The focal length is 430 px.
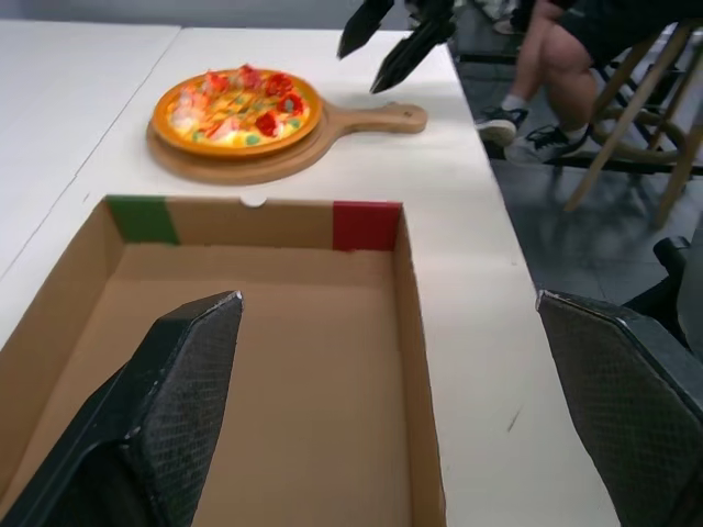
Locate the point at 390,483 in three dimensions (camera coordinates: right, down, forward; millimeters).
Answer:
(19, 114, 223)

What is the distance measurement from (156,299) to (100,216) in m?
0.071

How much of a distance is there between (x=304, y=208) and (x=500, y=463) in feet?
0.662

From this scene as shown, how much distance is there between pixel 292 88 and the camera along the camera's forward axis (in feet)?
1.455

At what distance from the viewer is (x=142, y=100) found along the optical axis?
48.6cm

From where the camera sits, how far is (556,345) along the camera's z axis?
0.094 m

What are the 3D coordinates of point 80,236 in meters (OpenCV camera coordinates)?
(-0.182, -0.018, 0.286)

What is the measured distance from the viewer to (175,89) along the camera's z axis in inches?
17.35

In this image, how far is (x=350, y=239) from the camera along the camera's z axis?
328 millimetres

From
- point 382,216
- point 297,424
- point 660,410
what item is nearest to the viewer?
point 660,410

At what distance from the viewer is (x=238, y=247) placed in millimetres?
331

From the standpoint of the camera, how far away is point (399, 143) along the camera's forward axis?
44.7cm

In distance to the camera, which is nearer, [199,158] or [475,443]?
[475,443]

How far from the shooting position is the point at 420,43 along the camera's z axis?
42.2 cm

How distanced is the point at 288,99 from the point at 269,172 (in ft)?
0.289

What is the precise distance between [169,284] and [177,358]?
262mm

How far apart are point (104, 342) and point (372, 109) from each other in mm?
343

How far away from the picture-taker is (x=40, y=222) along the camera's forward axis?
1.143 feet

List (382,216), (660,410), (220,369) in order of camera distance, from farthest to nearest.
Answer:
(382,216) > (220,369) > (660,410)

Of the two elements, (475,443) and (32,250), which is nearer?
(475,443)

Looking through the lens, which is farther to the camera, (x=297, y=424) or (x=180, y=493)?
(x=297, y=424)

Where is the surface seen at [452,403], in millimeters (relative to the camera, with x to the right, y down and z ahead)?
(59, 83, 258)

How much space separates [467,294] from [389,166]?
0.535ft
